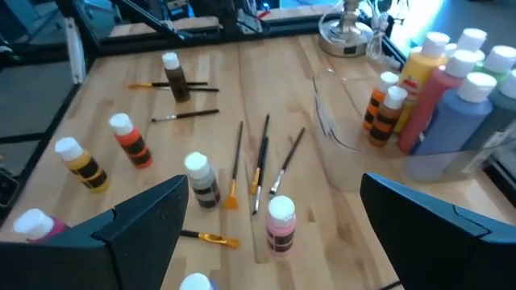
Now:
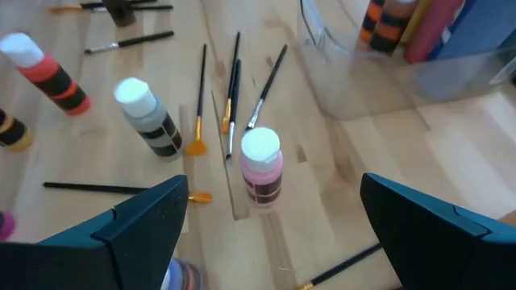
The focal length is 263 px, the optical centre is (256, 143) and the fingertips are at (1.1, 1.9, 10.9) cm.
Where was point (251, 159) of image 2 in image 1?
[272, 216]
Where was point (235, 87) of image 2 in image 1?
[263, 158]
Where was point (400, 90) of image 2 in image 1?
[392, 171]
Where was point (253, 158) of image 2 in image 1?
[274, 215]
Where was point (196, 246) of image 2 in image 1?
[225, 282]
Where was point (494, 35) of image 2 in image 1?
[454, 139]
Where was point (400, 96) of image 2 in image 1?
[392, 175]
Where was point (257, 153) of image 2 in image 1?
[278, 213]
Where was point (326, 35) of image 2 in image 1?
[331, 134]
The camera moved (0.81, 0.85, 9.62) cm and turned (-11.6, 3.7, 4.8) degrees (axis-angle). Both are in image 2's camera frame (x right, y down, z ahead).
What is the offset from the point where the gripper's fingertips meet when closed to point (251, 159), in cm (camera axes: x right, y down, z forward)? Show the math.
In image 1: (272, 216)
Lens distortion: small
Corrected for the turn = (272, 216) rotated by (11.6, -3.7, -4.8) degrees = (258, 160)
Shift in x = 258 - 251 = 7 px, too small to triangulate
Estimated depth ~ 17.5 cm
Right of the camera = (x - centre x) * depth / focal length = (251 - 256) * 17.5 / 263 = -0.3 cm
Down from the camera = (y - centre y) * depth / focal length = (159 - 143) * 17.5 / 263 = 1.1 cm
From the fingertips = (right, down, depth) - fingertips = (-0.3, 1.1, 17.5) - (1.1, 1.9, 10.9) = (-1.4, -0.8, 6.6) cm
Would the fingertips close on that exact spot? no
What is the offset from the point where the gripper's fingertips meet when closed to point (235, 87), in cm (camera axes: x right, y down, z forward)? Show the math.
In image 1: (263, 158)
Lens distortion: small
Corrected for the turn = (263, 158) rotated by (11.6, -3.7, -4.8) degrees = (245, 105)
Shift in y = 105 - 87 = 18 px
Pixels from centre = 105 - 143 = -38 px
Depth = (focal length * move down - pixels from centre * move ahead) / shift = (263 * 0.85 - (-38) * 9.62) / 18 = (223.55 - (-365.56)) / 18 = 589.11 / 18 = 32.7 cm
Right of the camera = (x - centre x) * depth / focal length = (235 - 256) * 32.7 / 263 = -2.6 cm
Down from the camera = (y - centre y) * depth / focal length = (87 - 143) * 32.7 / 263 = -7.0 cm
From the fingertips = (right, down, depth) - fingertips = (-2.6, -7.0, 32.7) - (1.1, 1.9, 10.9) = (-3.7, -8.9, 21.8) cm
Would the fingertips close on that exact spot? no
